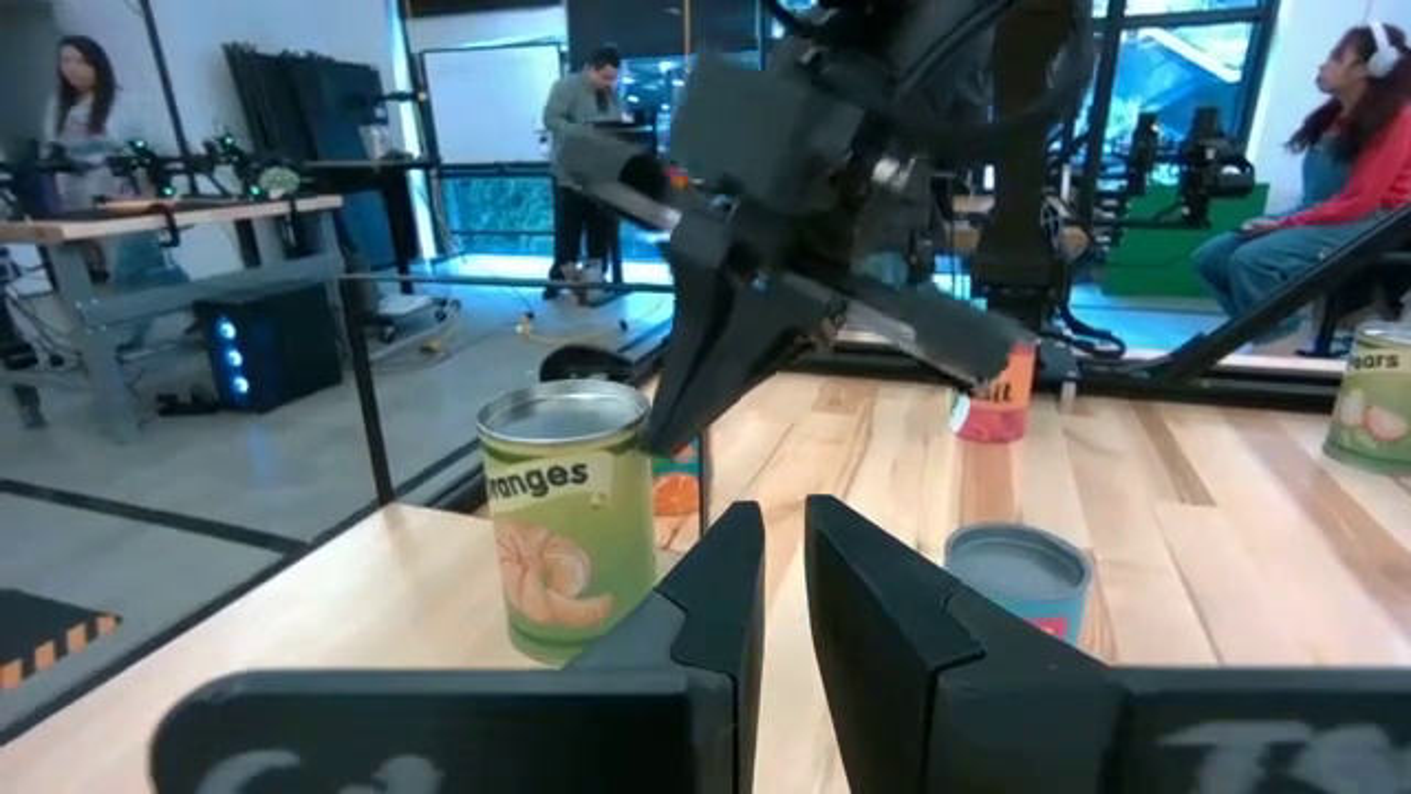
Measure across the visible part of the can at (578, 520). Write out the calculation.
Physical size ≈ 5.9 cm
Edge pixels: (494, 524), (650, 518)
Apparent size = √((650 - 494)² + (524 - 518)²) = 156 px
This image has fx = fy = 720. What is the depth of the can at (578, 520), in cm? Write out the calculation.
Depth = focal length · physical size / apparent size = 720 · 5.9 / 156 = 27.2 cm
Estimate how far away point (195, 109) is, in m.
3.872
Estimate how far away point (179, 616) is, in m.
1.830
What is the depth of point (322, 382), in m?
3.485
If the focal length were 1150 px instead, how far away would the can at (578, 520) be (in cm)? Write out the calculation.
Depth = focal length · physical size / apparent size = 1150 · 5.9 / 156 = 43.5 cm
